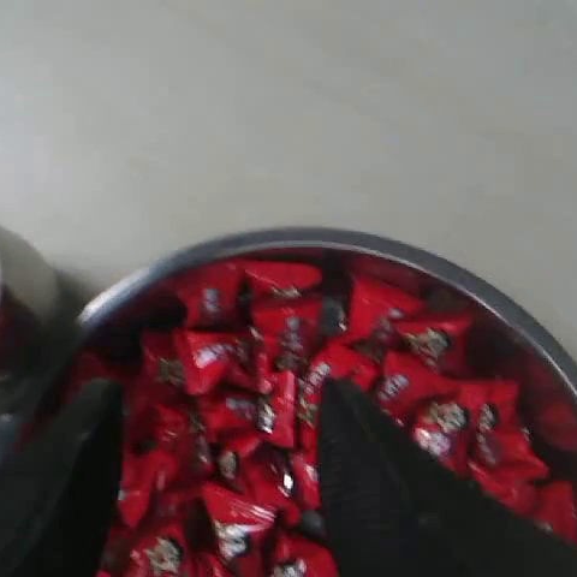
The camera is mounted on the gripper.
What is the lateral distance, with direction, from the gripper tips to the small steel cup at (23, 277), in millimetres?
68 millimetres left, roughly.
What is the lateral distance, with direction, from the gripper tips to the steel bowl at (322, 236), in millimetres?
39 millimetres right, roughly.
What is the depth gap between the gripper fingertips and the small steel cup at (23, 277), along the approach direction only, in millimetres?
90 millimetres in the pointing direction.
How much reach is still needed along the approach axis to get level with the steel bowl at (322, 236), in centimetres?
That'd be 11.1 centimetres.
